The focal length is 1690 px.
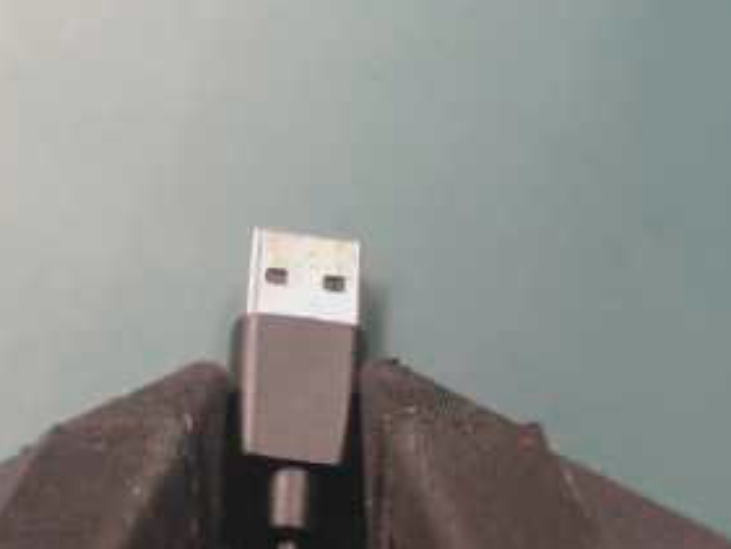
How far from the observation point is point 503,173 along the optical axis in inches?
6.69

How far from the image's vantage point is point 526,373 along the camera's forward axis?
0.519 ft

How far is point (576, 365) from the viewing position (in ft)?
0.52

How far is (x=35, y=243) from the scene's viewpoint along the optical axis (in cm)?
16.2

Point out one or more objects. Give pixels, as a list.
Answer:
- plug (303, 349)

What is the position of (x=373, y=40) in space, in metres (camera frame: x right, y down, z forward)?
(0.001, -0.024, 0.177)

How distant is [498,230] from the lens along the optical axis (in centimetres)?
16.7

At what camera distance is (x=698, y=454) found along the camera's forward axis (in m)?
0.15

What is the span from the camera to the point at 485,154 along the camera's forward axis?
17.1 cm

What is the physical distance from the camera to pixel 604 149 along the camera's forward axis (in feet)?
0.56
